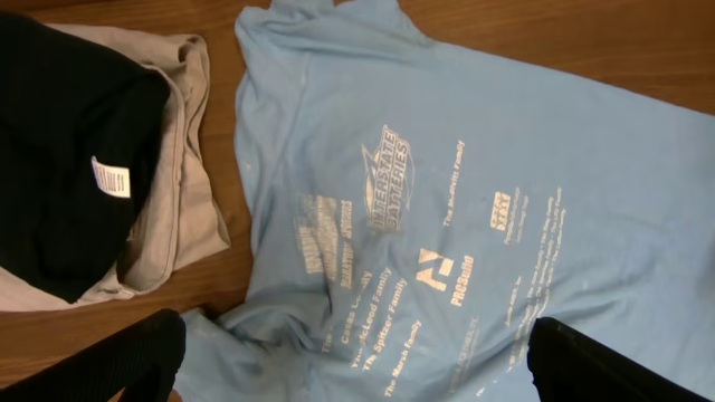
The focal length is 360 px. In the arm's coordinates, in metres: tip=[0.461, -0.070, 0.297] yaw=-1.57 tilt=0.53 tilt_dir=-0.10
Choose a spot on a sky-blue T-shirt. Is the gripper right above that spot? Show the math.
Sky-blue T-shirt: at (480, 190)
Where the gripper would land: (341, 253)
Error right in the picture ≈ 0.156 m
Error up in the picture ≈ 0.072 m
Picture right, in the arm's axes = (cos(yaw), sin(yaw)) = (cos(-1.57), sin(-1.57)) = (0.001, -1.000)
Picture up, in the arm's axes = (-sin(yaw), cos(yaw)) = (1.000, 0.001)
Move = error right * picture right + error up * picture up = 0.156 * (0.001, -1.000) + 0.072 * (1.000, 0.001) = (0.072, -0.156) m
Target = tip + move = (0.461, -0.070) + (0.072, -0.156) = (0.533, -0.226) m
Distance to move = sqrt(0.072^2 + (-0.156)^2) = 0.172 m
Lined up (within 0.02 m)? 0.172 >= 0.02, so no
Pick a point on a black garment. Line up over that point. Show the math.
Black garment: at (83, 99)
Where the gripper would land: (341, 253)
Error right in the picture ≈ -0.218 m
Error up in the picture ≈ 0.132 m
Picture right, in the arm's axes = (cos(yaw), sin(yaw)) = (cos(-1.57), sin(-1.57)) = (0.001, -1.000)
Picture up, in the arm's axes = (-sin(yaw), cos(yaw)) = (1.000, 0.001)
Move = error right * picture right + error up * picture up = -0.218 * (0.001, -1.000) + 0.132 * (1.000, 0.001) = (0.132, 0.218) m
Target = tip + move = (0.461, -0.070) + (0.132, 0.218) = (0.593, 0.148) m
Distance to move = sqrt(0.132^2 + 0.218^2) = 0.255 m
Lined up already (within 0.02 m)? 0.255 >= 0.02, so no
